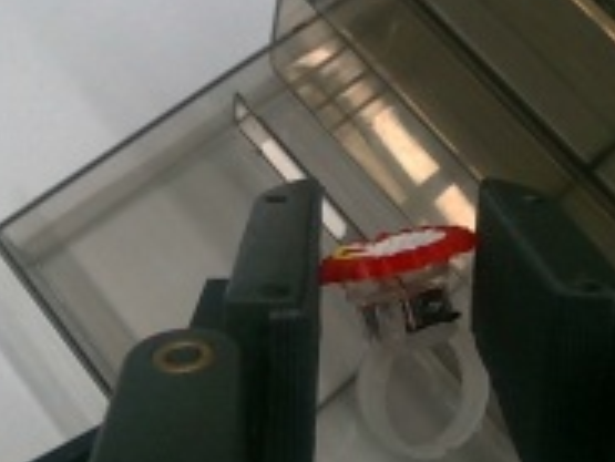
What distance is pixel 48,317 from the camera at? Round it.
Answer: around 18 centimetres
Give me the depth of pixel 593,423. Round it.
Answer: around 7 centimetres
What's the distance from my viewpoint to pixel 310,164? Round it.
Answer: around 20 centimetres
Now find how far pixel 14,420 is from pixel 310,164. Round it.
Answer: around 10 centimetres
Not the pixel distance, the real one: how far is pixel 540,31 from pixel 54,14? Round it.
Answer: around 14 centimetres
Estimate depth: pixel 540,31. Round it.
Answer: around 12 centimetres
Work out how far pixel 14,420 is from the camera's viewpoint. Round it.
Answer: around 17 centimetres
How far off is pixel 54,14 from whoever took this picture? Round it.
Answer: around 20 centimetres
